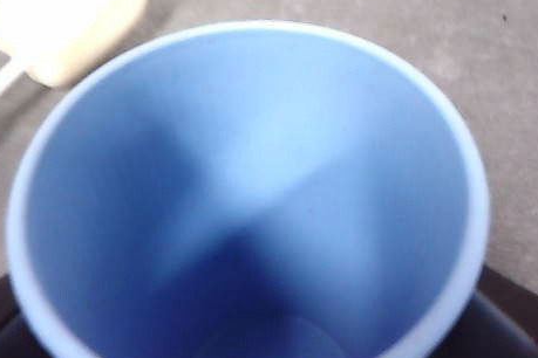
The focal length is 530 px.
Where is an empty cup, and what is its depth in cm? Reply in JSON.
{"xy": [247, 200], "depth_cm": 14.4}
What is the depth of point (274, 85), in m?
0.125
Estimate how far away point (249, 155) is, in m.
0.136
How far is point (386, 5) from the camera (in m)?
0.320
